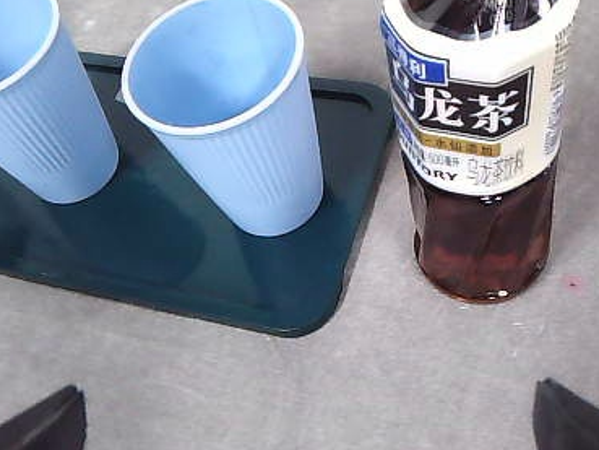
distance from camera to the cups at (12,88)? [m] -> Around 0.346 meters.
distance from camera to the spot at (388,421)? [m] -> Around 0.335 meters.
distance from camera to the spot at (46,52)? [m] -> Around 0.353 meters.
distance from camera to the spot at (419,244)? [m] -> Around 0.348 meters.
